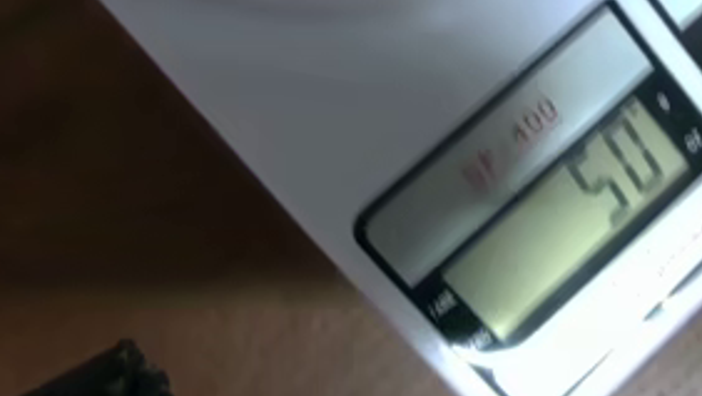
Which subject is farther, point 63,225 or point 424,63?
point 63,225

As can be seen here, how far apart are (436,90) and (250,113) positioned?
0.113 ft

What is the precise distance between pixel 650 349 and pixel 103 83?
125 mm

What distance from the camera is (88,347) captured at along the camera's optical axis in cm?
18.0

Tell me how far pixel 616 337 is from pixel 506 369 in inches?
0.91

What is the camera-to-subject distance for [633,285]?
15.8cm

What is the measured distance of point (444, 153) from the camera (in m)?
0.154

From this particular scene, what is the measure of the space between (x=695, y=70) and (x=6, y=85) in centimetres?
14.0

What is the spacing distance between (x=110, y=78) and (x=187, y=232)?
0.116 ft

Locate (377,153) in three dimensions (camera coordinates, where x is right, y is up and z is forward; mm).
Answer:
(5, 8, 154)

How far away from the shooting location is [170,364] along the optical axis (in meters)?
0.179

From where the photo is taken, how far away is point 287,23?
0.500ft

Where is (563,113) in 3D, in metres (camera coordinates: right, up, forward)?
(0.041, 0.016, 0.153)

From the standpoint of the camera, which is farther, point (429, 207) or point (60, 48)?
point (60, 48)

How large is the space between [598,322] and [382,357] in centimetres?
4.7

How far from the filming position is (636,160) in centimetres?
15.5

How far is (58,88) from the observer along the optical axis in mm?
179

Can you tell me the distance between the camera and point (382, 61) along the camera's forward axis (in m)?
0.152

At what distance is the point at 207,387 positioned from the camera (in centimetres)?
17.9

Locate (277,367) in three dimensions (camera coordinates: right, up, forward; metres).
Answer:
(-0.014, -0.035, 0.178)
